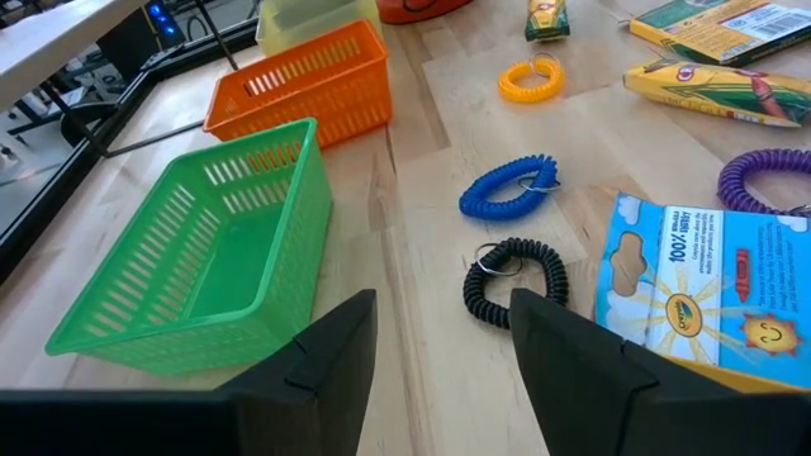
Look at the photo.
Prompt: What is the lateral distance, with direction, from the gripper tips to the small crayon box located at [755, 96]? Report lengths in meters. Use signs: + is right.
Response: 0.173

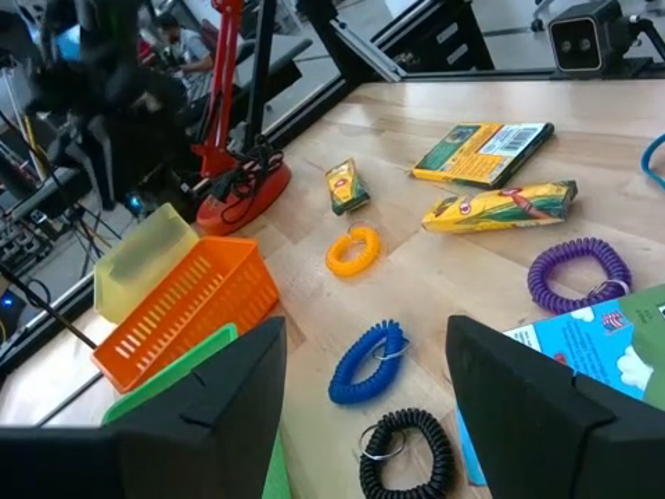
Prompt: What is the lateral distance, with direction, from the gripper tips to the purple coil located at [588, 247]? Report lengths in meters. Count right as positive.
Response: 0.131

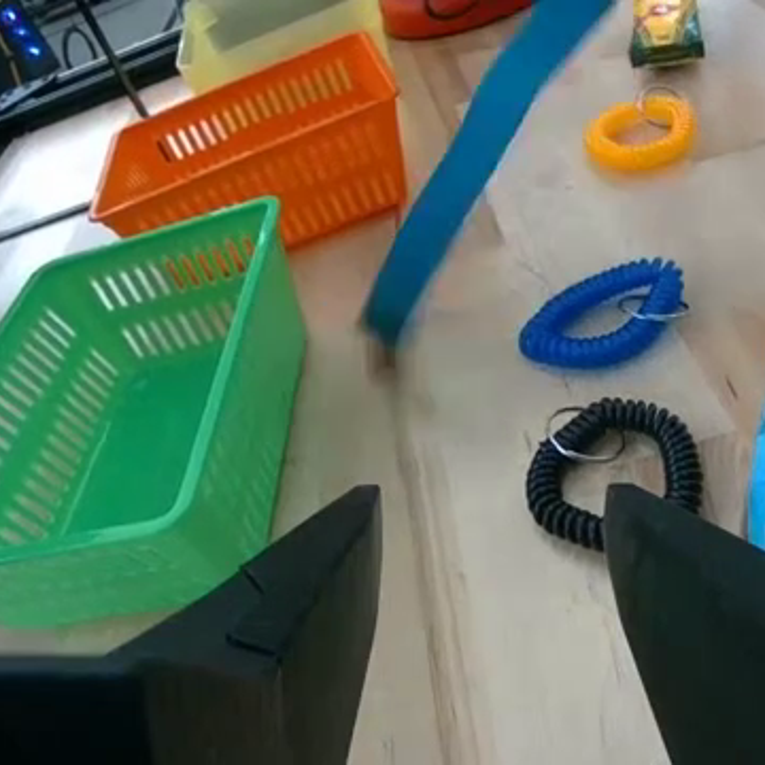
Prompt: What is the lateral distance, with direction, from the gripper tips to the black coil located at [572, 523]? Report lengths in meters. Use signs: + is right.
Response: 0.027

